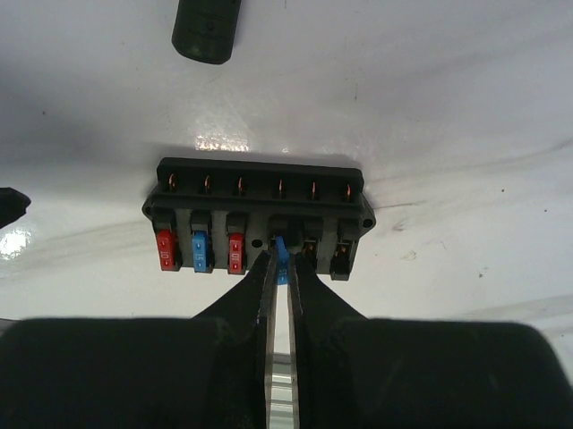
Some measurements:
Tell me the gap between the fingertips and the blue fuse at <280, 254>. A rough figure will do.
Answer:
I'd put it at 1 cm.
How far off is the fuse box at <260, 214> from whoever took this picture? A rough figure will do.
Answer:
Roughly 15 cm.
